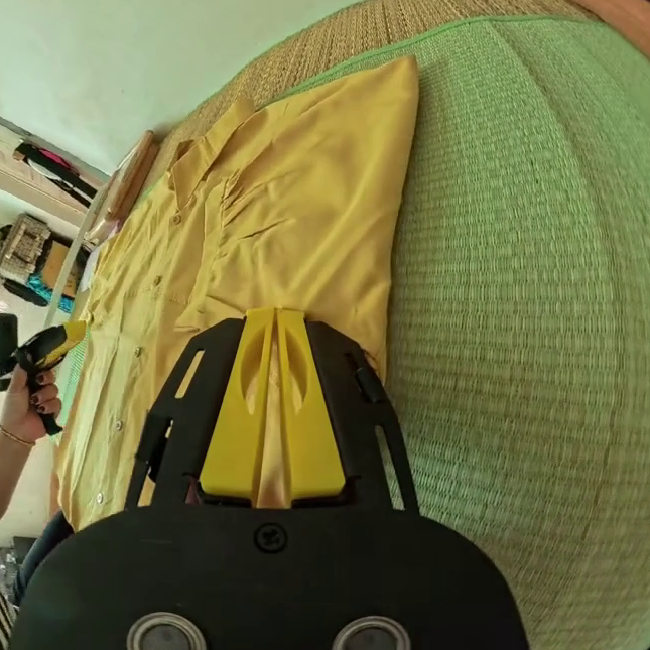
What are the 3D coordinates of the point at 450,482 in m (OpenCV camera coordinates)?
(0.069, 0.081, 0.130)

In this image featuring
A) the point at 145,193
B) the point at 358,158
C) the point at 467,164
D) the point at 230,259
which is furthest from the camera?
the point at 145,193

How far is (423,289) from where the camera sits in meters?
0.169

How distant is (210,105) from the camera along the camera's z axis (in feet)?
1.889

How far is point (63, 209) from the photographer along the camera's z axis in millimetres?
1457

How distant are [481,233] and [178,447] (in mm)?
185

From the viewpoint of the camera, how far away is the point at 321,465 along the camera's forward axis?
65 millimetres

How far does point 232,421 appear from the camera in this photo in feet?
0.231

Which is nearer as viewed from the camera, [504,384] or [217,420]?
[217,420]

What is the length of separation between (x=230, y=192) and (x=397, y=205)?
0.731 feet

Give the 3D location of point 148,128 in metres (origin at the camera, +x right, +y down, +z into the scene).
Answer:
(-0.601, -0.716, 0.727)

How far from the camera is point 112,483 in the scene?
30.3 cm

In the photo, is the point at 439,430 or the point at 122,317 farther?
the point at 122,317

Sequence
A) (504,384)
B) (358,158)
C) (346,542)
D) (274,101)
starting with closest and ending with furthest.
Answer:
(346,542)
(504,384)
(358,158)
(274,101)

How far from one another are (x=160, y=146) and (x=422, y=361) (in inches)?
42.37

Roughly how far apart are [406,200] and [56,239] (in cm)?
312.4

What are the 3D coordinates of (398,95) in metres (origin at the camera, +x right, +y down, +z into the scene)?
(0.077, -0.205, 0.204)

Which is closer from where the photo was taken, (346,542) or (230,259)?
(346,542)

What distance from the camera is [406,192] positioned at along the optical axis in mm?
193

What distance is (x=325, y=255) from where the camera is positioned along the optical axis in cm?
19.2

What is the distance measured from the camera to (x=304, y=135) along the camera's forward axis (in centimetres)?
26.3

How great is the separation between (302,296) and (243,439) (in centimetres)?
13.3

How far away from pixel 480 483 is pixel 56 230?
10.052 ft
